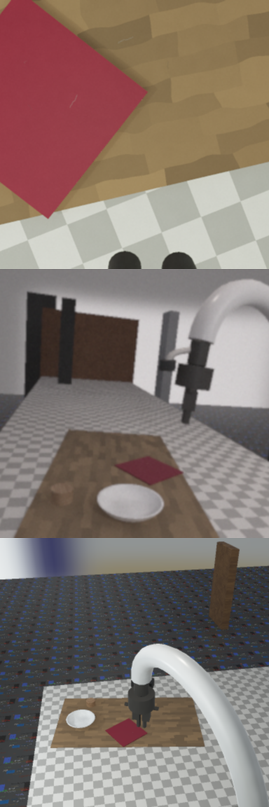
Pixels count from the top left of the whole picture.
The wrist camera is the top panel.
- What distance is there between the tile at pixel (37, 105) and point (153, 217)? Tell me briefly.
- Estimated: 10.6cm.
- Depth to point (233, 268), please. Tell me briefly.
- The camera is 21.4cm from point (233, 268).
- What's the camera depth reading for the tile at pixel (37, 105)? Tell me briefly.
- The tile at pixel (37, 105) sits about 20.2cm away.
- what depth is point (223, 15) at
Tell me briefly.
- 20.6cm.
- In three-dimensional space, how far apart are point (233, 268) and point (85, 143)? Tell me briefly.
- Close to 13.0cm.
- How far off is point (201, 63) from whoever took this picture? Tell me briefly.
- It's 20.7cm away.
